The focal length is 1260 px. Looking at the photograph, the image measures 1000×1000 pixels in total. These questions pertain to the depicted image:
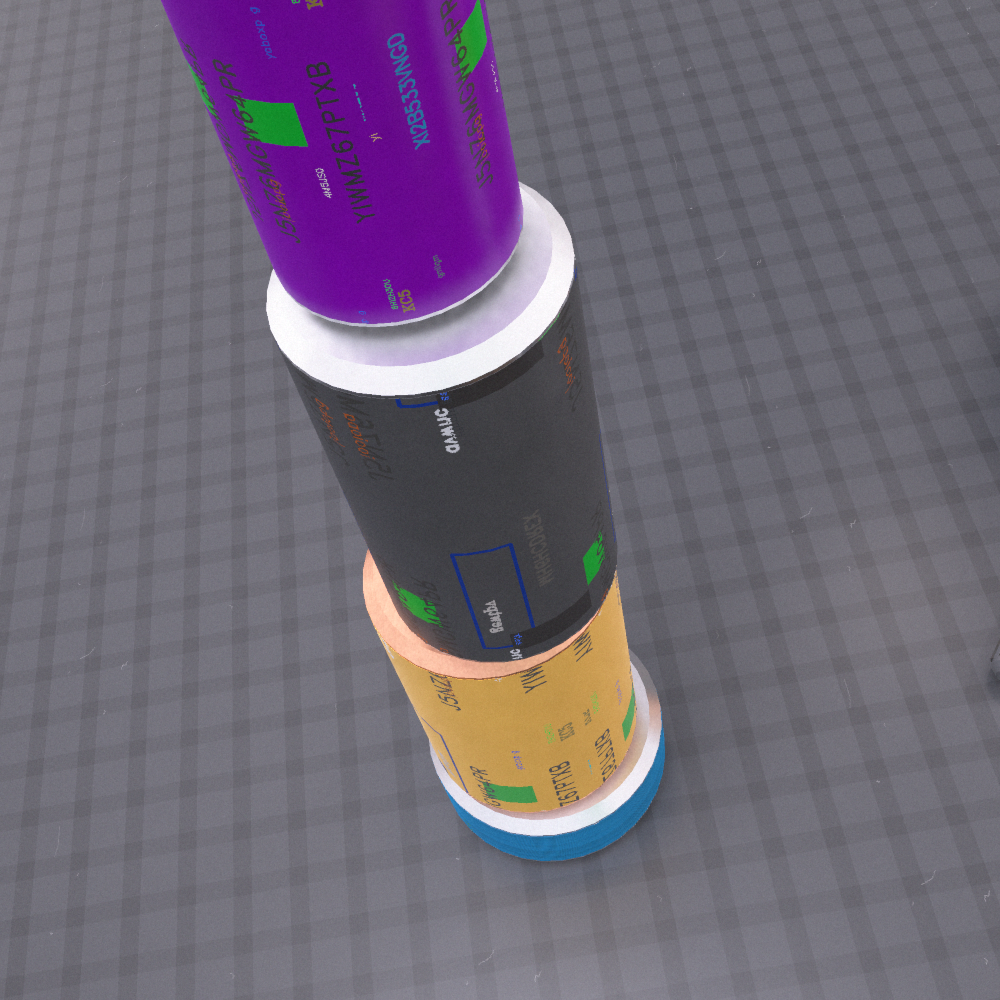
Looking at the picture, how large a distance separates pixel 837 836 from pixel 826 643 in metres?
0.077

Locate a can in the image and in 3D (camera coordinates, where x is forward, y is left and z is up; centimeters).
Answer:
(471, 451), at (26.3, 0.6, 1.0)

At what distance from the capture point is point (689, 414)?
0.563 meters

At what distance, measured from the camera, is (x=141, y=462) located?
598 millimetres

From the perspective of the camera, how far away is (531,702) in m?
0.361

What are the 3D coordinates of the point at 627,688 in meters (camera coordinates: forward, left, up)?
(0.411, -0.042, -0.062)

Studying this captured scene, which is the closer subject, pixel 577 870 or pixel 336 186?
pixel 336 186

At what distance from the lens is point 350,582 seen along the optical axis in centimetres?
54.0

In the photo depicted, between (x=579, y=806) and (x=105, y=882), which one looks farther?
(x=105, y=882)

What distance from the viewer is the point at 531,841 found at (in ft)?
1.434

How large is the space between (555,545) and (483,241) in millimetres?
89

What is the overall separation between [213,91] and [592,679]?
0.708ft

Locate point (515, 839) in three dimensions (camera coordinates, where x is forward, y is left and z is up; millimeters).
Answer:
(439, -5, -118)

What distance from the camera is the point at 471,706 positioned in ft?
1.186

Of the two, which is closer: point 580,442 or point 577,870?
point 580,442

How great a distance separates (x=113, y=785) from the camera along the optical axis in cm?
50.3

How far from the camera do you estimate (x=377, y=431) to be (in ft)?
0.846

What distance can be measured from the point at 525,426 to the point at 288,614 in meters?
0.295
